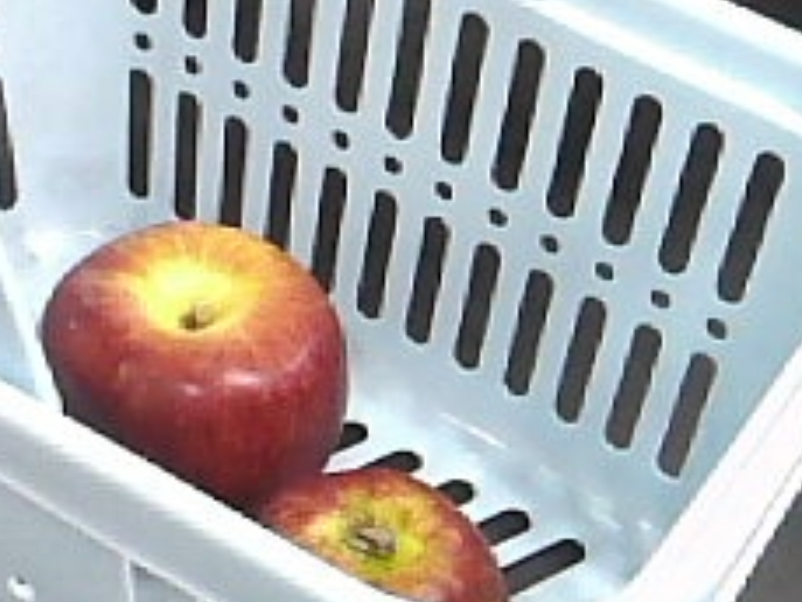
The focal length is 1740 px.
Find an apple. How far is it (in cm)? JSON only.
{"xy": [194, 344], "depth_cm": 40.6}
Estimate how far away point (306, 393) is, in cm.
41.6
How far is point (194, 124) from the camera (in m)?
0.500
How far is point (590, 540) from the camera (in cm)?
47.0
